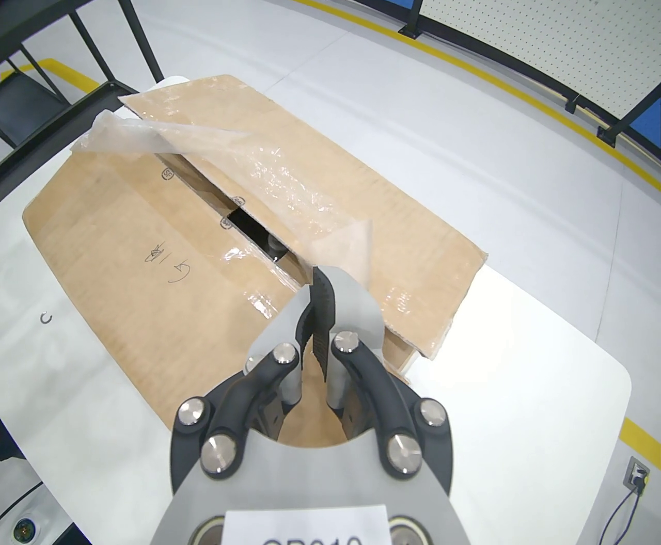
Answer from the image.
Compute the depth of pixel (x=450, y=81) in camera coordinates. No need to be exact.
1.5 m
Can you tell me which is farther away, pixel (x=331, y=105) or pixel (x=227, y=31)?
pixel (x=227, y=31)
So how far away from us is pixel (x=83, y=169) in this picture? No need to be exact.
0.2 m
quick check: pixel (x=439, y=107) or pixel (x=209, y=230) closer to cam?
pixel (x=209, y=230)
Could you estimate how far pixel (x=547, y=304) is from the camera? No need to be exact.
1.0 m
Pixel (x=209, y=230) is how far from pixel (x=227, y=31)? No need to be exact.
2.2 m
